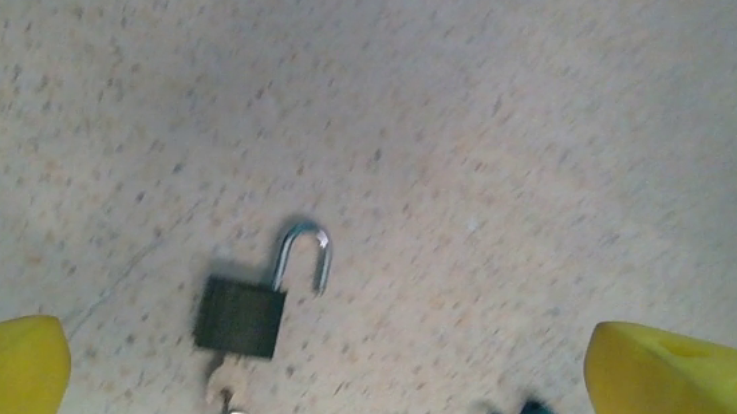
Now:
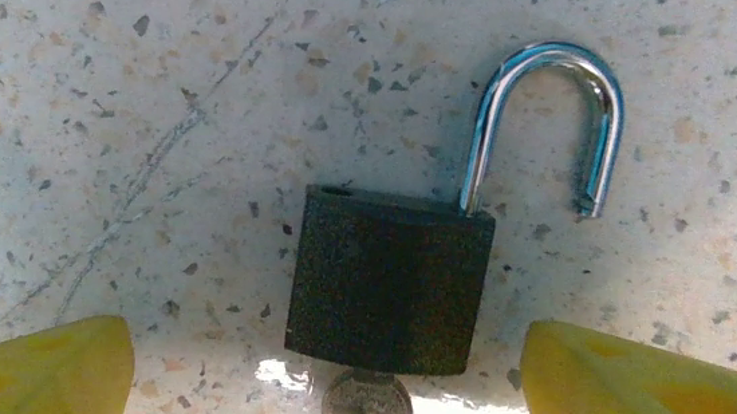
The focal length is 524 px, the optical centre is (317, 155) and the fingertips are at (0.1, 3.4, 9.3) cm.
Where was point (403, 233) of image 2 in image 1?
[253, 293]
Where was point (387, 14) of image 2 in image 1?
[247, 206]
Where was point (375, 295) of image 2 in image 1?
[239, 319]
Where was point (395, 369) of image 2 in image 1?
[246, 355]
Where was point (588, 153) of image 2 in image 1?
[319, 267]
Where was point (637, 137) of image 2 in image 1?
[336, 262]
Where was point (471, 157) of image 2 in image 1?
[277, 267]
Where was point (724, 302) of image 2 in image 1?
[366, 332]
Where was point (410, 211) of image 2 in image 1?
[256, 284]
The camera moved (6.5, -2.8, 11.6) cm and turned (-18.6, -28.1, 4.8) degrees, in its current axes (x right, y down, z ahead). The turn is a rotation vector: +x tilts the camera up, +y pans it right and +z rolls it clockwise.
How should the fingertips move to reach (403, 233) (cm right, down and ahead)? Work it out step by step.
In image 1: (253, 293)
Lens distortion: small
With the camera's turn undone = (253, 293) rotated by (18.6, 28.1, -4.8) degrees = (525, 113)
Parallax in x = 525 − 403 = 122 px
Pixels from centre = 525 − 317 = 208 px
Depth = (focal length × move right − pixels from centre × move ahead) ÷ parallax = (524 × 6.5 − 208 × 11.6) ÷ 122 = (3406 − 2412.8) ÷ 122 = 993.2 ÷ 122 = 8.1 cm
Right of the camera = (x − centre x) × depth ÷ focal length = (403 − 317) × 8.1 ÷ 524 = 1.3 cm
Down from the camera = (y − centre y) × depth ÷ focal length = (233 − 155) × 8.1 ÷ 524 = 1.2 cm
From the fingertips = (right, down, depth) − fingertips = (1.3, 1.2, 8.1) − (0.1, 3.4, 9.3) = (1.2, -2.2, -1.2) cm
Between the fingers? no
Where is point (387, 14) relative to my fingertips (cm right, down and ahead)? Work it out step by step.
In image 1: (247, 206)
Lens distortion: small
With the camera's turn undone = (247, 206) rotated by (18.6, 28.1, -4.8) degrees = (514, 22)
Parallax in x = 514 − 387 = 127 px
Pixels from centre = 514 − 317 = 197 px
Depth = (focal length × move right − pixels from centre × move ahead) ÷ parallax = (524 × 6.5 − 197 × 11.6) ÷ 127 = (3406 − 2285.2) ÷ 127 = 1120.8 ÷ 127 = 8.8 cm
Right of the camera = (x − centre x) × depth ÷ focal length = (387 − 317) × 8.8 ÷ 524 = 1.2 cm
Down from the camera = (y − centre y) × depth ÷ focal length = (14 − 155) × 8.8 ÷ 524 = -2.4 cm
From the fingertips = (right, down, depth) − fingertips = (1.2, -2.4, 8.8) − (0.1, 3.4, 9.3) = (1.1, -5.8, -0.5) cm
Between the fingers? no
